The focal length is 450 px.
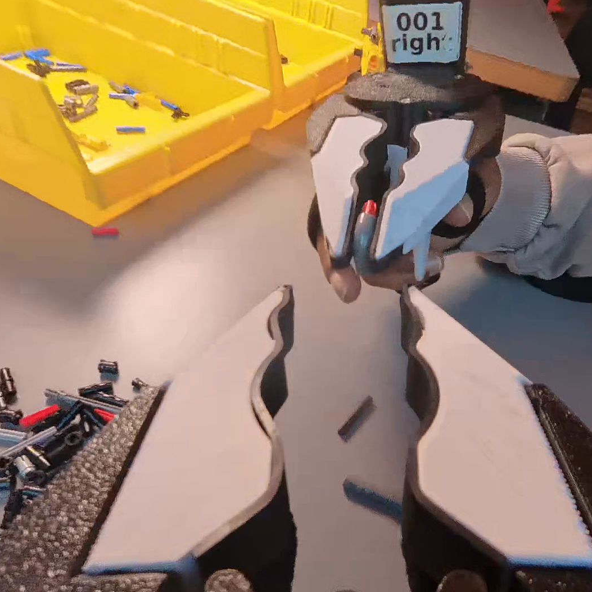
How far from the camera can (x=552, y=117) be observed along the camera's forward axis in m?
0.675

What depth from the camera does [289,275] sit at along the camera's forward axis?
1.092 feet

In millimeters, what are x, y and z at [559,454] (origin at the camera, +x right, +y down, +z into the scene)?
(46, 28, 71)

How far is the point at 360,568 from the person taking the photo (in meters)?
0.190

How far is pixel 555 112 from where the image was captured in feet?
2.224

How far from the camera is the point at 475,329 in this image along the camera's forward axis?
309mm

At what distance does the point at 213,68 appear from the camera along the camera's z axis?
0.452 m

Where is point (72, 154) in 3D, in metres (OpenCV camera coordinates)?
(-0.127, -0.080, 0.297)

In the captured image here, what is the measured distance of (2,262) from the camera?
31.5 centimetres

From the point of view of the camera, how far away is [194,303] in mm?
305

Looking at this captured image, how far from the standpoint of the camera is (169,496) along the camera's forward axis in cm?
7.2

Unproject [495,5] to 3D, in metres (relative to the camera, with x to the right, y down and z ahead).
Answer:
(0.364, -0.515, 0.828)
